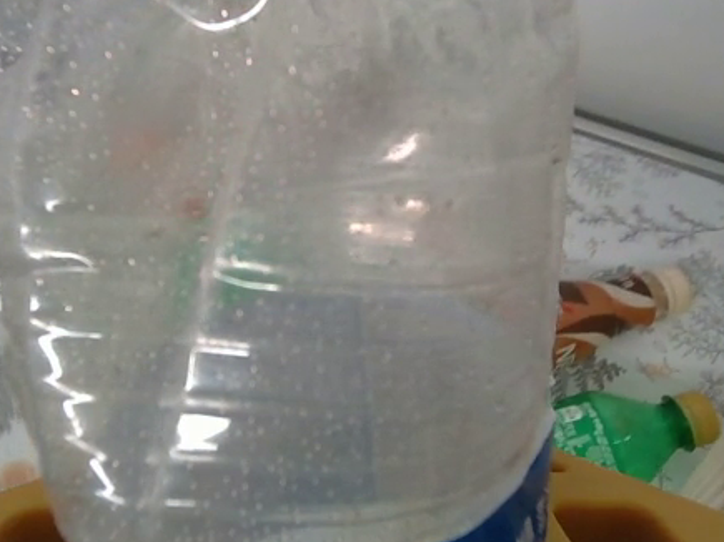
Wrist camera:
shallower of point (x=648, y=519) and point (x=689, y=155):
Point (x=648, y=519).
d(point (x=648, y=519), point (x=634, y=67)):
508 millimetres.
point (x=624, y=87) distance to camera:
530 millimetres.
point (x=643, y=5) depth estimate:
461 millimetres.
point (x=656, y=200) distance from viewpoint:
494 millimetres.
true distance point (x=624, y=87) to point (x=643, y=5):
81 millimetres.
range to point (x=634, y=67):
509 millimetres.
